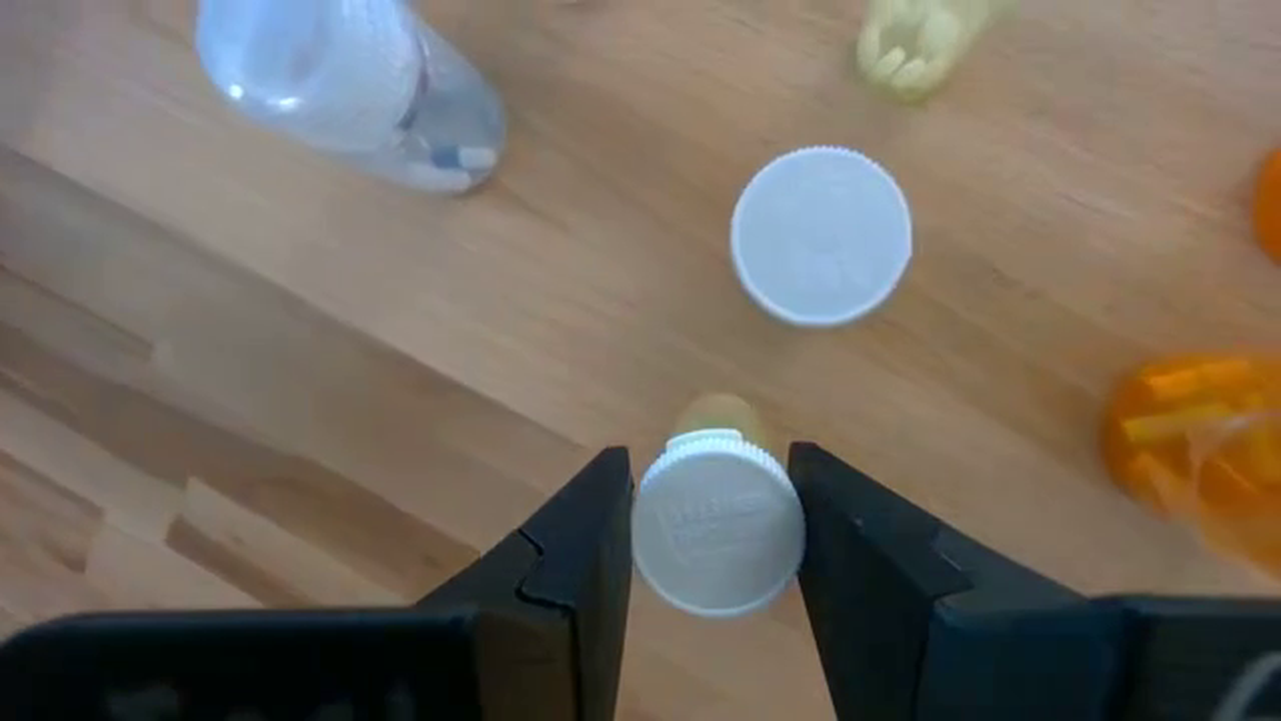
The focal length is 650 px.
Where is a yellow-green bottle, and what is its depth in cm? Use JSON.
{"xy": [715, 525], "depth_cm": 9.5}
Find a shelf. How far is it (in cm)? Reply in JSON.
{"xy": [401, 319], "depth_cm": 17.2}
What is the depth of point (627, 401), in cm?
16.4
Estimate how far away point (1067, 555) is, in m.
0.151
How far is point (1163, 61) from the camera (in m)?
0.141
